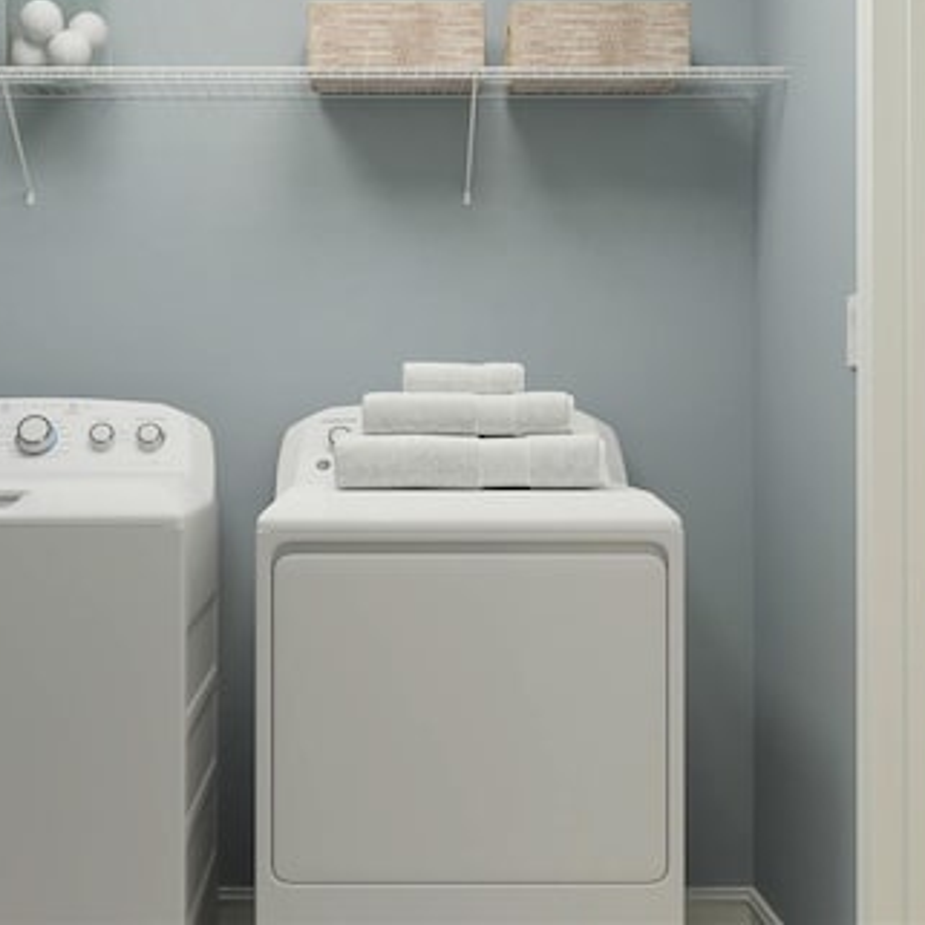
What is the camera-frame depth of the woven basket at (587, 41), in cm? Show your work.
Edge pixels: (506, 46), (690, 46)
Real size parallel to the image plane: about 32.4 cm
Size in pixels = 690 - 506 = 184 px
Focal length: about 1420 px
Depth = focal length * real size / size in pixels = 1420 * 32.4 / 184 = 250.0 cm
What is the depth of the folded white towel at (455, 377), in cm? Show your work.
Edge pixels: (401, 377), (525, 378)
Real size parallel to the image plane: about 21.1 cm
Size in pixels = sqrt((525 - 401)^2 + (378 - 377)^2) = 124 px
Depth = focal length * real size / size in pixels = 1420 * 21.1 / 124 = 241.6 cm
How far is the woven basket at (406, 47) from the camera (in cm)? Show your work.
Edge pixels: (306, 47), (486, 47)
Real size parallel to the image plane: about 31.4 cm
Size in pixels = 486 - 306 = 180 px
Depth = focal length * real size / size in pixels = 1420 * 31.4 / 180 = 247.7 cm
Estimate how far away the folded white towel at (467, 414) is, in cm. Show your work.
Edge pixels: (361, 414), (574, 414)
Real size parallel to the image plane: about 34.2 cm
Size in pixels = 574 - 361 = 213 px
Depth = focal length * real size / size in pixels = 1420 * 34.2 / 213 = 228.0 cm
